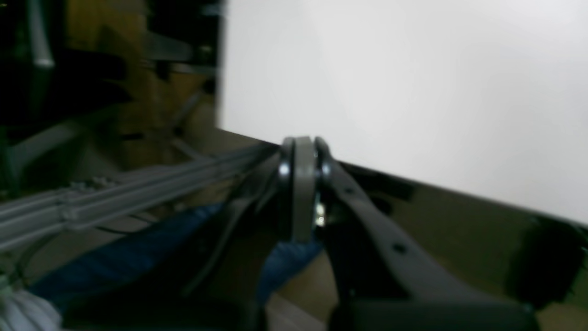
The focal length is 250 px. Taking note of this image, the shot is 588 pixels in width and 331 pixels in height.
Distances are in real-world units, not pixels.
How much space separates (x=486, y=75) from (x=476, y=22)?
0.03m

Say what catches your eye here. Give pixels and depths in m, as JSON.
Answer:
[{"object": "grey metal rail", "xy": [114, 193], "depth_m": 0.403}]

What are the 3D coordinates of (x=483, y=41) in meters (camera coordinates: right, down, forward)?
(0.108, -0.074, 0.144)

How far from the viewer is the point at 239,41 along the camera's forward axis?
0.24 meters

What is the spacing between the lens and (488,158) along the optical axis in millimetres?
153

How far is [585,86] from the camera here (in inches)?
4.94

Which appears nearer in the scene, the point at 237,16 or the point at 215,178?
the point at 237,16

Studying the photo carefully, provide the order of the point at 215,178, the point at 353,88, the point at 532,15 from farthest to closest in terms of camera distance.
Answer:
the point at 215,178 > the point at 353,88 > the point at 532,15

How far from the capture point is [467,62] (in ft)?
0.49

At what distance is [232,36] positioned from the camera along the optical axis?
9.49 inches

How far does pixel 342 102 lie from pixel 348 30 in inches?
2.04

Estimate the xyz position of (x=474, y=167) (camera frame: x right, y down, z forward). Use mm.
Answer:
(111, 0, 157)

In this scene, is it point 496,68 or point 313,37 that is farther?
point 313,37

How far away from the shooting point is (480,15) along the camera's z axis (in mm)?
143

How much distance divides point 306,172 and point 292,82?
144 millimetres

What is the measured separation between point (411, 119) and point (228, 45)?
0.19 metres

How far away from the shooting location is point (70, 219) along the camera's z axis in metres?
0.36

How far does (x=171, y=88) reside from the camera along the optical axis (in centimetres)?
117.5
